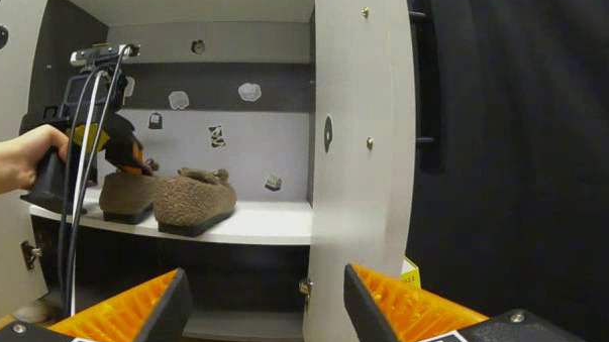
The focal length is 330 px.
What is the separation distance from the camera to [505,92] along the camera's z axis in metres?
0.81

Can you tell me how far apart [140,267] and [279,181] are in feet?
1.26

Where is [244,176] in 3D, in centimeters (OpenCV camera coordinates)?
(-13.1, 1.4, 71.4)

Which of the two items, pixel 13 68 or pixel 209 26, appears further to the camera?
pixel 209 26

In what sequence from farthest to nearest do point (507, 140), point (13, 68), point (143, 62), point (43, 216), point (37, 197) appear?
1. point (507, 140)
2. point (143, 62)
3. point (43, 216)
4. point (13, 68)
5. point (37, 197)

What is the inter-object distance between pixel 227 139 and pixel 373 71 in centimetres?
55.0

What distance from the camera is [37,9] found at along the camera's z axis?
0.33 m

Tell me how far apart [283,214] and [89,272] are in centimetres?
43.7

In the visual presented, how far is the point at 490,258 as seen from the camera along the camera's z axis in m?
0.86

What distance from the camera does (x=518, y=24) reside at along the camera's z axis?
2.319ft

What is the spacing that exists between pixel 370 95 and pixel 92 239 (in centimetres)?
71.1

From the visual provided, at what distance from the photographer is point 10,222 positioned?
343 mm

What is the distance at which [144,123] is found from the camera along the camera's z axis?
667mm

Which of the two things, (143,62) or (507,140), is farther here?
(507,140)

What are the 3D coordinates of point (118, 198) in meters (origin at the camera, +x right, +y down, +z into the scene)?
(-0.272, 0.056, 0.425)

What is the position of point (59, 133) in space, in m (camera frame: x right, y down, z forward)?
(-0.260, -0.035, 0.272)

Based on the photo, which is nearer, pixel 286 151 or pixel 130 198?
pixel 130 198

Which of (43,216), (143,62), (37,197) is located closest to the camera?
(37,197)

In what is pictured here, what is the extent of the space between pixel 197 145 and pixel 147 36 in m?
0.32

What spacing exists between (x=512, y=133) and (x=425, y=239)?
0.43 meters

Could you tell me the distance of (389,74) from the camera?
164 mm

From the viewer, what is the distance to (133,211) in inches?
17.16

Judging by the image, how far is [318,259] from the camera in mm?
371
